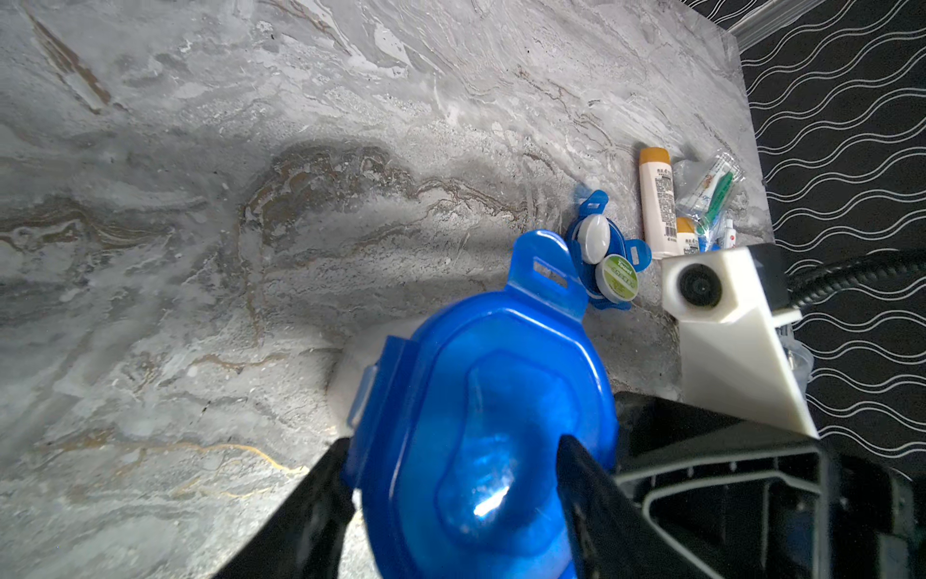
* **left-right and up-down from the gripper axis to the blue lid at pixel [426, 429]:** Left by 1 centimetre and up by 2 centimetres.
